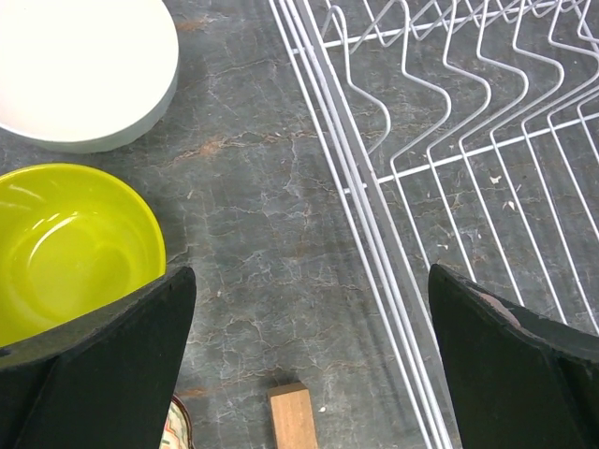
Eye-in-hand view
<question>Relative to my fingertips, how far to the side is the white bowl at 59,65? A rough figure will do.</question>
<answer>left by 151 mm</answer>
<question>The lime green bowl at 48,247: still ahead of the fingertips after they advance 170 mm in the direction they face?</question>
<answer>no</answer>
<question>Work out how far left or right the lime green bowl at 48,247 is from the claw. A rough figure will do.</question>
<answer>left by 164 mm</answer>
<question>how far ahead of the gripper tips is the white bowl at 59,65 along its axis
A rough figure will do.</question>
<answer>148 mm</answer>
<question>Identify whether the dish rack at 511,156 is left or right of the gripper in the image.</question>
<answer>right</answer>
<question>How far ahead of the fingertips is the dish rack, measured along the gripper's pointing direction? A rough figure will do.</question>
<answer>183 mm</answer>
